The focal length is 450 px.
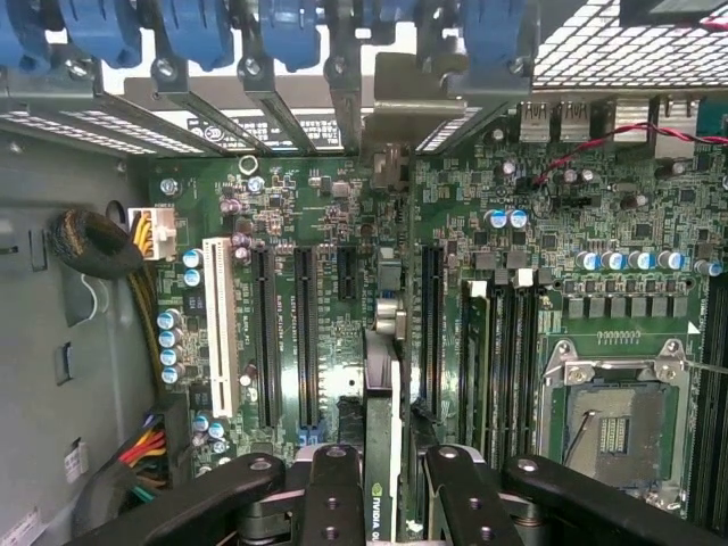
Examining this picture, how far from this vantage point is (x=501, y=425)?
0.229 metres

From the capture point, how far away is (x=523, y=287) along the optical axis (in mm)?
206

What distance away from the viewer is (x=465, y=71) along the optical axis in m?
0.104

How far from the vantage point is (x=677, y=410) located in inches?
9.03

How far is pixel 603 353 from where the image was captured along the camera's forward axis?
0.741 ft

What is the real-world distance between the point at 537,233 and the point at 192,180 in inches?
6.64

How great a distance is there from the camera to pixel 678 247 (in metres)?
0.220

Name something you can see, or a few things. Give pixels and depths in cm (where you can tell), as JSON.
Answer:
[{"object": "motherboard", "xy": [342, 228], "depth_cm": 21.7}, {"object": "gpu", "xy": [380, 455]}]

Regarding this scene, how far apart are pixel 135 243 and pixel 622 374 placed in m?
0.238

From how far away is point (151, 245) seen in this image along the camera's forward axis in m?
0.193

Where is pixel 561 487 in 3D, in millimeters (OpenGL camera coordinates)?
(41, -43, -91)

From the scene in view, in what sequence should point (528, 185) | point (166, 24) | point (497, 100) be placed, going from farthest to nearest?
point (528, 185)
point (497, 100)
point (166, 24)

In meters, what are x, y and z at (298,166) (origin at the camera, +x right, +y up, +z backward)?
(-0.031, 0.053, -0.214)

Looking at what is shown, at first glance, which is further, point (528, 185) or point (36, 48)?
point (528, 185)

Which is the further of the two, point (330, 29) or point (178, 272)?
point (178, 272)

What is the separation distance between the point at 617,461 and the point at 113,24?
0.903 feet

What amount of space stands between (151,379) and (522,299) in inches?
7.45

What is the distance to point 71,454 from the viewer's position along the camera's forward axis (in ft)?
0.551
